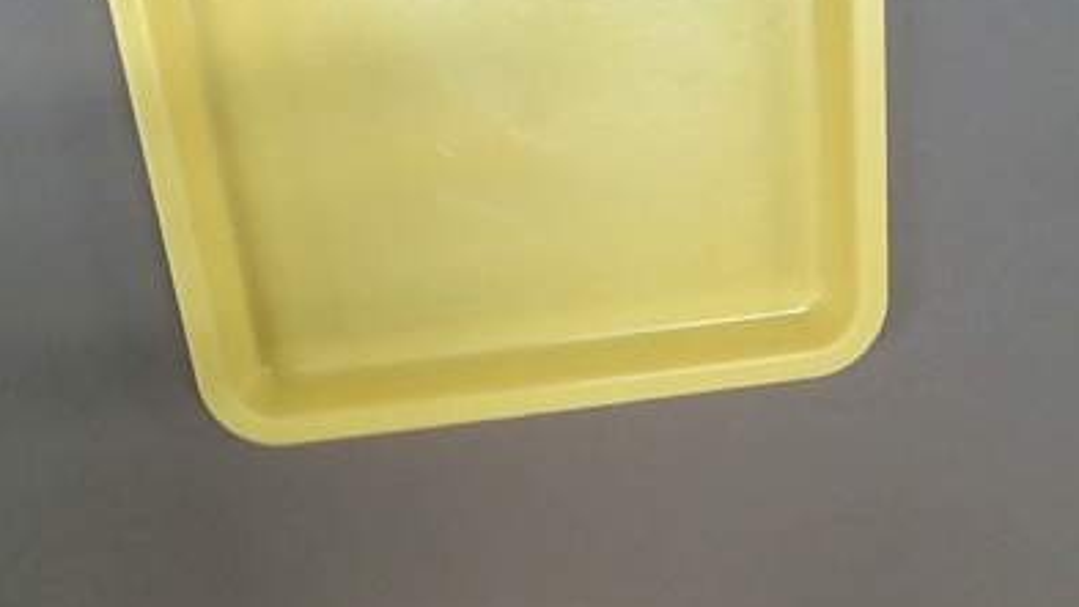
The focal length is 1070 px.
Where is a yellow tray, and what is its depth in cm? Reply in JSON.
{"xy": [512, 113], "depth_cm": 49.9}
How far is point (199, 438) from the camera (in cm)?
54.4
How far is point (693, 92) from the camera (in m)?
0.499
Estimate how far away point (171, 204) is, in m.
0.478
